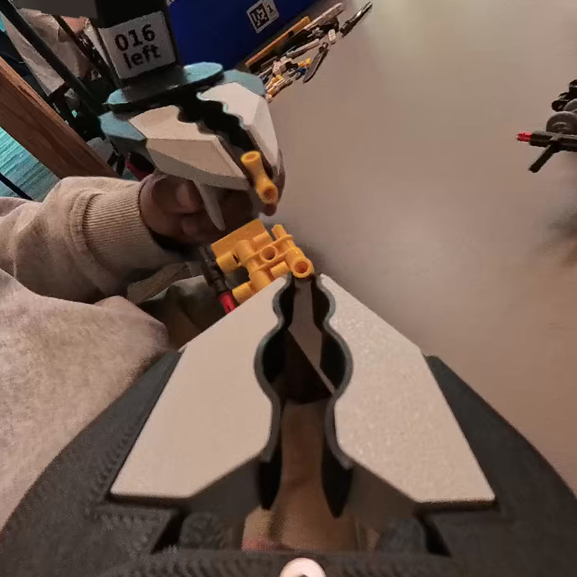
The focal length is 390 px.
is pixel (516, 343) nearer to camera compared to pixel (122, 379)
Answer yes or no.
Yes
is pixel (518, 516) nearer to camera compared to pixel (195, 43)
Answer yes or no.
Yes
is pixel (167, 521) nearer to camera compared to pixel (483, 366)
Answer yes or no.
Yes
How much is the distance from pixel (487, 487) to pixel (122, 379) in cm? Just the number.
21.6
